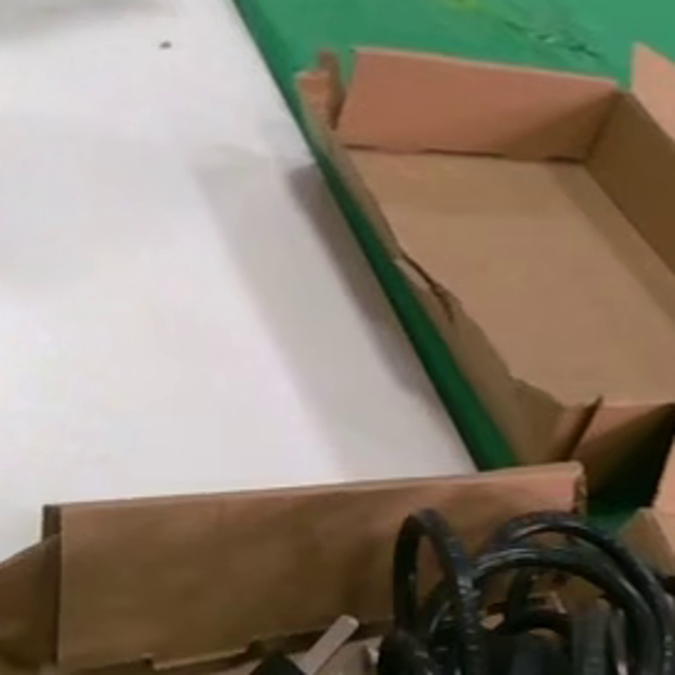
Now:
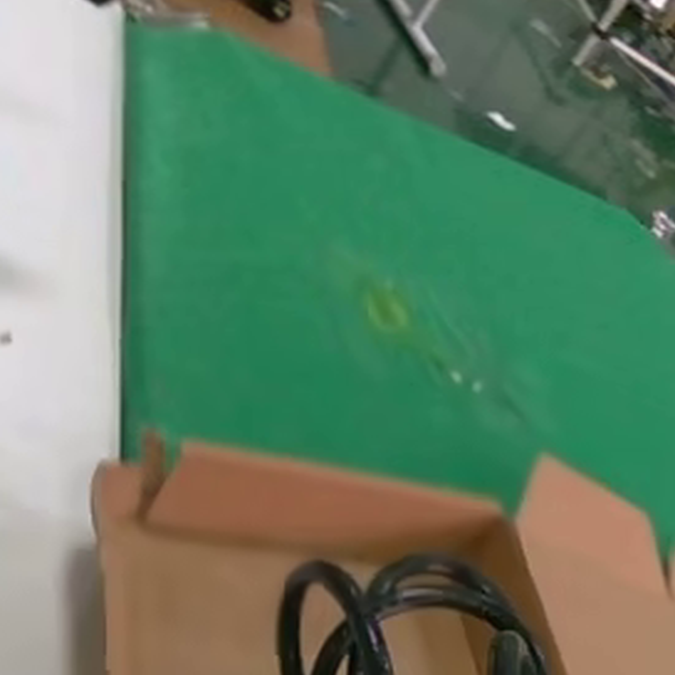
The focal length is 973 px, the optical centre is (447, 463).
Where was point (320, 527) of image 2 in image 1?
[475, 120]
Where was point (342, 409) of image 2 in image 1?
hidden
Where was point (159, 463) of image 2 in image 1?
[337, 81]
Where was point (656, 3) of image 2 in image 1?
out of view
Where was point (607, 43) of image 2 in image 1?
out of view
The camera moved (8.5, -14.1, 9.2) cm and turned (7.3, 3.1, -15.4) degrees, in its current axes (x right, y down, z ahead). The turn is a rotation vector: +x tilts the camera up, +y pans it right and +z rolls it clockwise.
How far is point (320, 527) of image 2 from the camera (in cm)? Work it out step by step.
Match in image 1: (475, 120)
Lens distortion: small
Corrected for the turn = (475, 120) rotated by (-7.3, -3.1, 15.4) degrees = (493, 265)
Shift in y = 265 - 527 = -262 px
Pixels from centre = 265 - 463 = -198 px
Depth = (focal length × move down - pixels from centre × move ahead) / shift = (973 × (-14.1) - (-198) × 9.2) / (-262) = (-13719.3 - (-1821.6)) / (-262) = -11897.7 / (-262) = 45.4 cm
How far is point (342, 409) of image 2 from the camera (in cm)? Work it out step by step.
Match in image 1: hidden, so can't triangulate
Depth ≈ 56.0 cm
